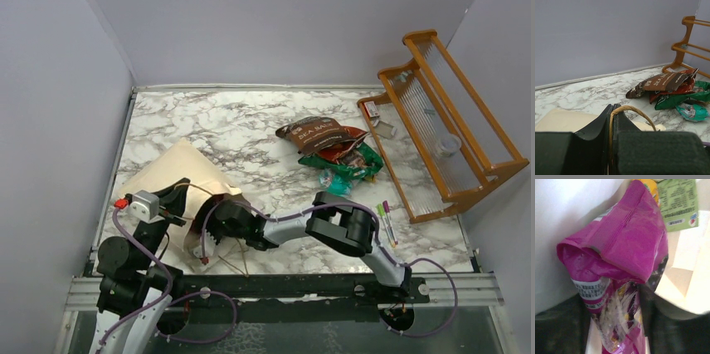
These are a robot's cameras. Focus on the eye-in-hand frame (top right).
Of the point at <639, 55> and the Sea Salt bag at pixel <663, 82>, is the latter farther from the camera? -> no
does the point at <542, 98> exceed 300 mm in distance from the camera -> yes
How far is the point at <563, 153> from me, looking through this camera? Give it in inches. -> I'd say 1.2 in.
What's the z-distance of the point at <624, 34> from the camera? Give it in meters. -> About 0.761 m.
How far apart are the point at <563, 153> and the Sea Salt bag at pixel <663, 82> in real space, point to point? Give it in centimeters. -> That's roughly 53.5 cm.
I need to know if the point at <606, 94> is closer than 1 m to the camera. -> yes
